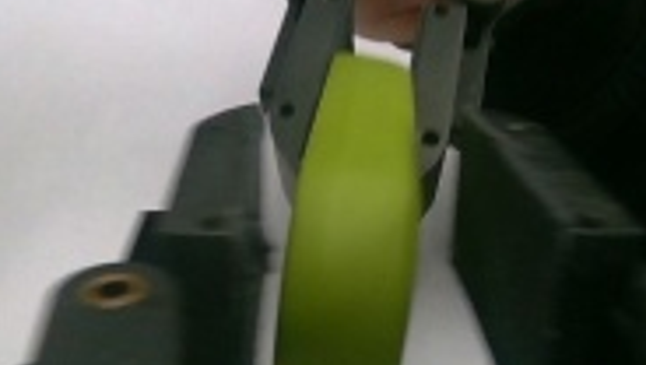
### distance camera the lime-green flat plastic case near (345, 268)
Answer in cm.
8.2 cm

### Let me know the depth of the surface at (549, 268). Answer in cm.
8.2 cm

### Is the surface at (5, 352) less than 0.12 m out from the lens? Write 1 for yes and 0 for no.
0

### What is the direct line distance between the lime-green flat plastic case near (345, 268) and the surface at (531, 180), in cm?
2.5 cm

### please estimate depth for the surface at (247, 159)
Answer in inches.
3.7 in

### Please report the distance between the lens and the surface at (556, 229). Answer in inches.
3.2 in

